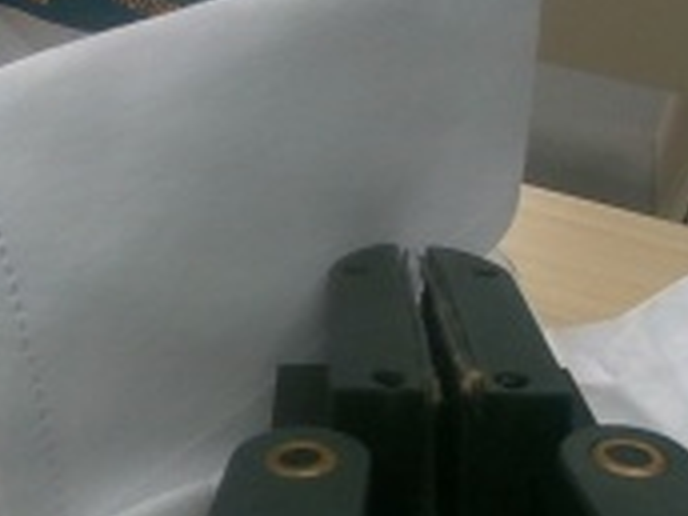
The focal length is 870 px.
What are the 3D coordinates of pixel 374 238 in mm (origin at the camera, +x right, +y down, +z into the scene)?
(4, -3, 111)

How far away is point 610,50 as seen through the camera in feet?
4.92

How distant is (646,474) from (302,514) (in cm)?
2.7

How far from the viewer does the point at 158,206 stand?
3.36 inches

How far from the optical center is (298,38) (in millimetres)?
90

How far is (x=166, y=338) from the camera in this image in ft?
0.29

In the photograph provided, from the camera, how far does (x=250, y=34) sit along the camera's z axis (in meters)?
0.09

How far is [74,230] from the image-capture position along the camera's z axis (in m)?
0.08

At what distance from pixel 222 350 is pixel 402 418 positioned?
0.03 m

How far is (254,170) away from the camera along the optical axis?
0.09 meters

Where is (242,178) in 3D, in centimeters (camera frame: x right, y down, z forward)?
(-1.1, -0.8, 9.1)

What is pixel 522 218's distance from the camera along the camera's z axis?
38.7cm

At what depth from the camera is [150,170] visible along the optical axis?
0.276ft

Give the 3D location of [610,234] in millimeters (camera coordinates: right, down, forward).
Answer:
(117, -11, 386)
